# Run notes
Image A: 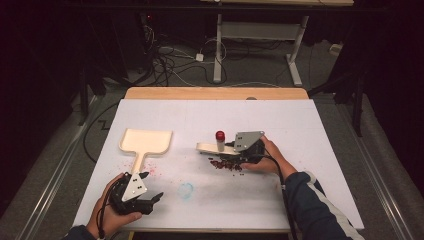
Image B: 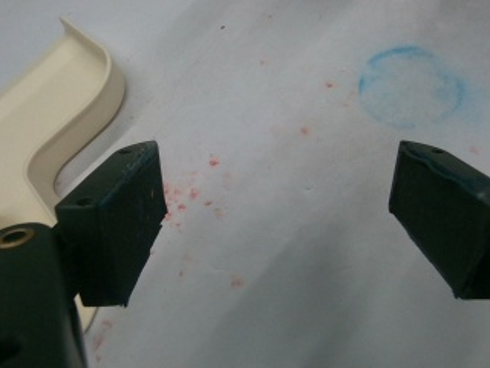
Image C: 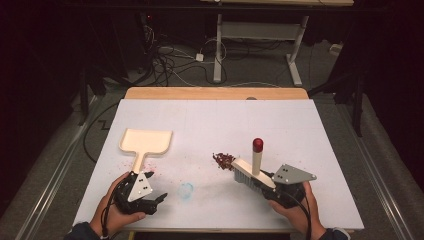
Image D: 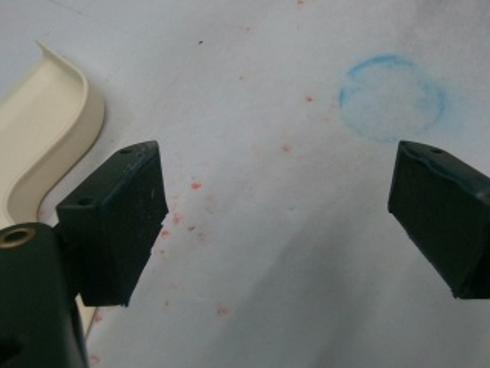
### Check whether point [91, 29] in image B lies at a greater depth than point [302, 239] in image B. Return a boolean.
true

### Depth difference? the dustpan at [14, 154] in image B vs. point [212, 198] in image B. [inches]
1.9 inches more distance.

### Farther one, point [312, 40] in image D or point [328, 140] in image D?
Farther: point [312, 40] in image D

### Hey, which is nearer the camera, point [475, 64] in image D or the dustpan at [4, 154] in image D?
Pretty sure it's point [475, 64] in image D.

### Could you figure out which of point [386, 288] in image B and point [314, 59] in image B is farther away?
Point [314, 59] in image B is deeper.

